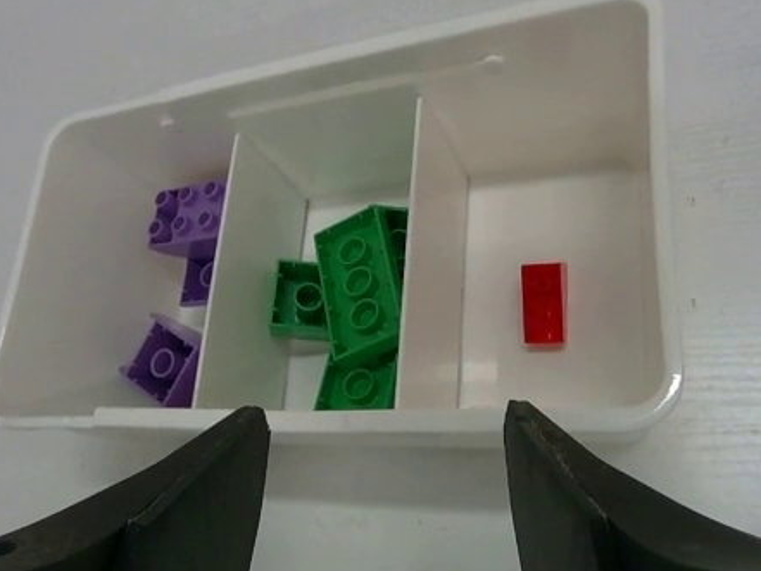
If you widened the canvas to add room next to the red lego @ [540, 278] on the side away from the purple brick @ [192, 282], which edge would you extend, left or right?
right

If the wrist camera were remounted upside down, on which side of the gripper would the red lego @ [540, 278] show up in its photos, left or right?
left

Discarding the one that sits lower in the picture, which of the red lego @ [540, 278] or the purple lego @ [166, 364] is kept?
the red lego

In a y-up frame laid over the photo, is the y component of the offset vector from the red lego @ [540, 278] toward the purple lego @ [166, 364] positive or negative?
negative

